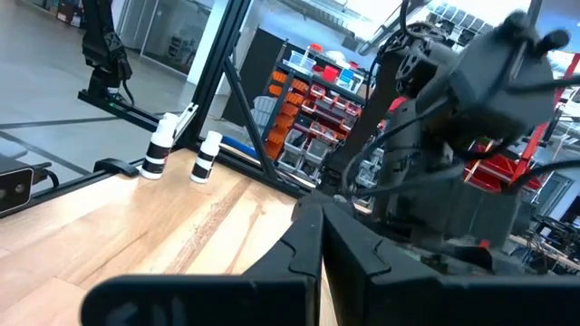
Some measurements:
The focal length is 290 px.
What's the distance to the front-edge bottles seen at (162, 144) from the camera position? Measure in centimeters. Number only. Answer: 47.8
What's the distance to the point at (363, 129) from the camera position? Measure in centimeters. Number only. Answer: 60.1
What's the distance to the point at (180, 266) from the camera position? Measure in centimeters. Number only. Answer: 33.7
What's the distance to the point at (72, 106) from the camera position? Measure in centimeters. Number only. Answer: 274.9
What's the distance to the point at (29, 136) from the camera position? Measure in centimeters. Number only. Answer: 201.8
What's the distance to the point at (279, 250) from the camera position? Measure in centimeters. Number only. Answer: 6.8
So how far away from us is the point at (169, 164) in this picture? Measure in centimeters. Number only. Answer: 57.6
